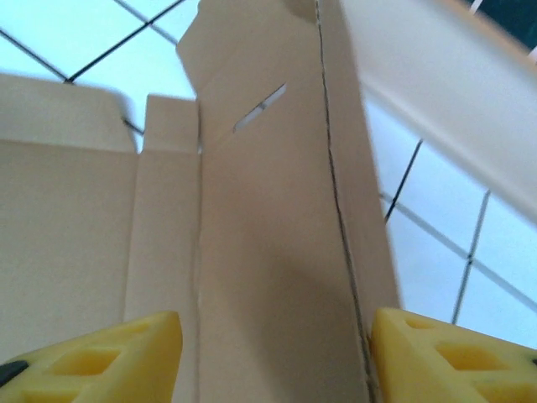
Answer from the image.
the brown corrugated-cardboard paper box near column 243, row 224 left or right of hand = Left.
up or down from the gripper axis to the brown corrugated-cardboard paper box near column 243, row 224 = Down.
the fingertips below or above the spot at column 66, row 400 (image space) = Above.
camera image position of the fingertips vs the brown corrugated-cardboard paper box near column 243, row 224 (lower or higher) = Lower.
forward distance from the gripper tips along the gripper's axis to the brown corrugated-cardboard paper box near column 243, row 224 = 4 in.
